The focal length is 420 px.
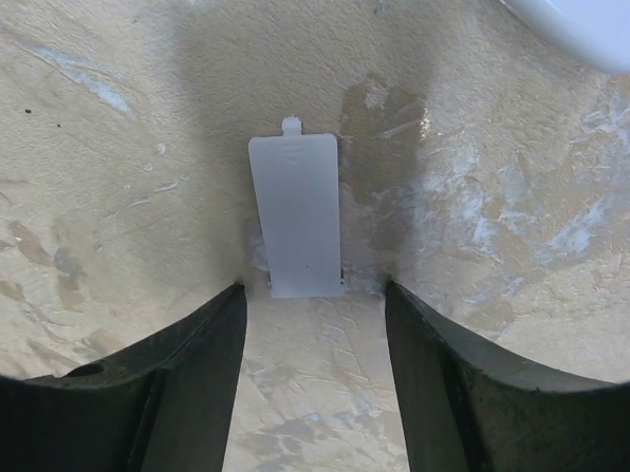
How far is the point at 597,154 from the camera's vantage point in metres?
0.12

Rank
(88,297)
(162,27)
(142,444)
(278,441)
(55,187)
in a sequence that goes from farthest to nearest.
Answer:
1. (278,441)
2. (88,297)
3. (55,187)
4. (162,27)
5. (142,444)

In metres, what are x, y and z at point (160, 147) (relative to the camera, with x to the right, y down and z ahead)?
(-0.043, -0.024, 0.114)

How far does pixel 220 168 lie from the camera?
0.12 metres

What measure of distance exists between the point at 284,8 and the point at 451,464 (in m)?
0.10

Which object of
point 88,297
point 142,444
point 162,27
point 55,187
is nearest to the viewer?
point 142,444

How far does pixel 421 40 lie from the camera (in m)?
0.10

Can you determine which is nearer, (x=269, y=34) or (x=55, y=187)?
(x=269, y=34)

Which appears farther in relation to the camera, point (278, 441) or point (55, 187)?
point (278, 441)

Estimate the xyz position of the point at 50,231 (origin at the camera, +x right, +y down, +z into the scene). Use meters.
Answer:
(-0.085, -0.001, 0.133)

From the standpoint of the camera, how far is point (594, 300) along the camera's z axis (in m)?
0.15

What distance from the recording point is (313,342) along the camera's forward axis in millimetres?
169

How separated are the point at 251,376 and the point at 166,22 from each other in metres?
0.14

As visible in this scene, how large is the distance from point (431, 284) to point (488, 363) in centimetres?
7.4

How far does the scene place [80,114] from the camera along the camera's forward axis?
4.26 inches

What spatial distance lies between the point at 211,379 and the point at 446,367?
0.180ft

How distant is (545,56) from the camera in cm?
9.9

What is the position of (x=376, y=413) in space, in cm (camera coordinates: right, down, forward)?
(3.1, 8.8, 20.5)

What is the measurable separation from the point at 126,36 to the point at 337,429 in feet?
0.65

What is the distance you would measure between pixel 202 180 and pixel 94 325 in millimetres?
85

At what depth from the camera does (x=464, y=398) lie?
0.07 metres

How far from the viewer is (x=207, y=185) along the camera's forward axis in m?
0.12
